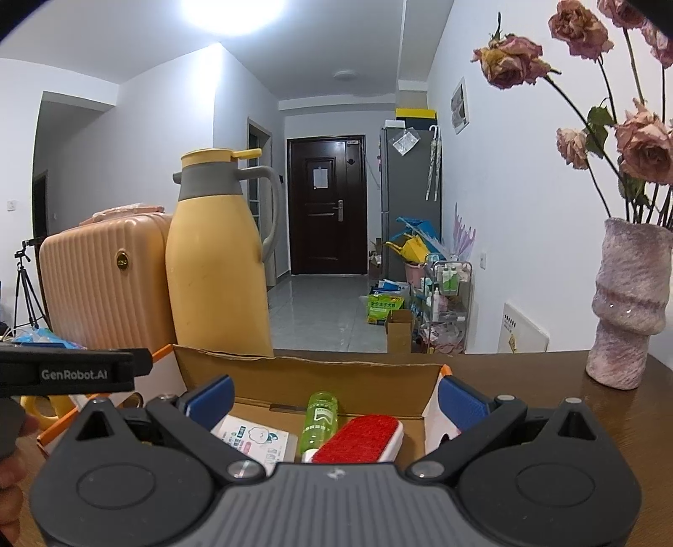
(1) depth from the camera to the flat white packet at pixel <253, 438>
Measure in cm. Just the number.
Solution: 22.4
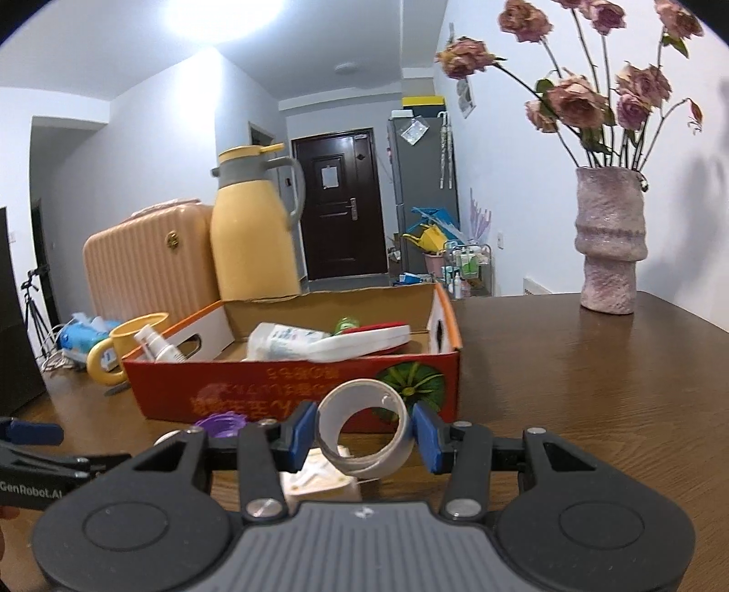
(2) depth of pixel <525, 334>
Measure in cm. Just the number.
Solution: 42.0
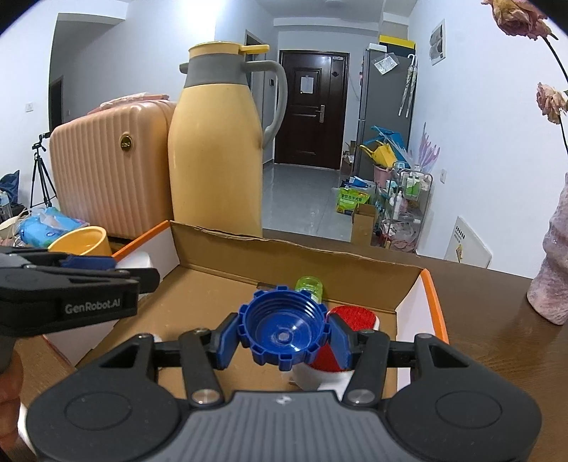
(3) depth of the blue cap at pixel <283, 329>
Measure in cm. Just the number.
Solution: 14.2
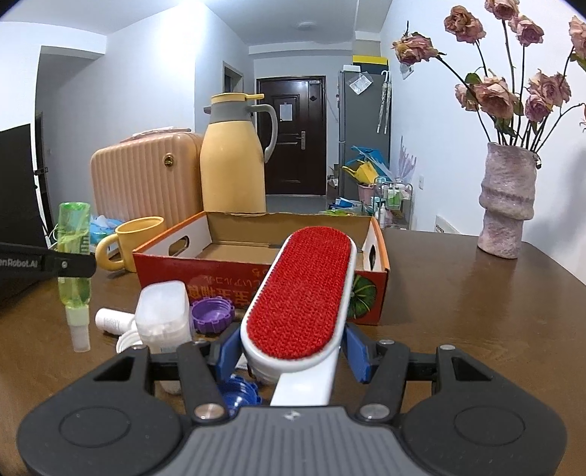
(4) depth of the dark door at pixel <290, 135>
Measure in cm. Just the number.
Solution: 450.0
